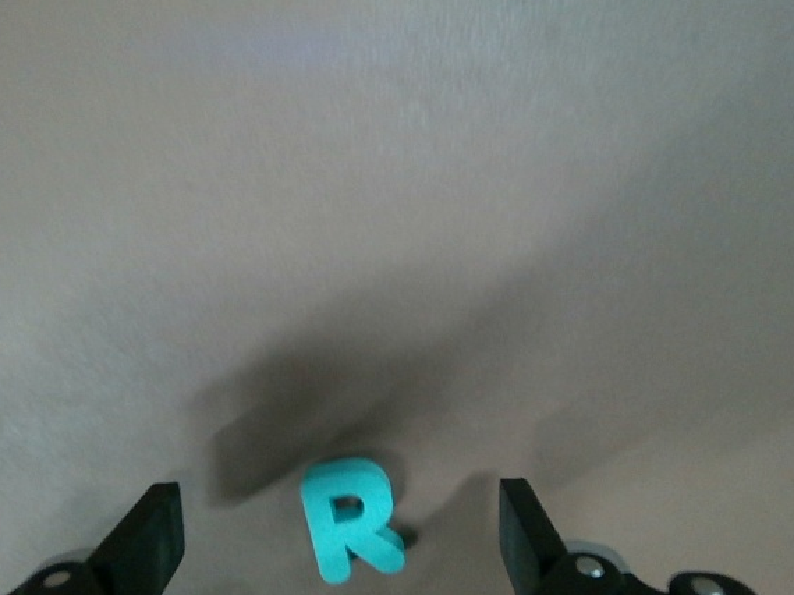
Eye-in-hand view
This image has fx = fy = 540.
For my lab report, what is the width of the blue foam letter @ column 341, row 530? [centimeters]

2.5

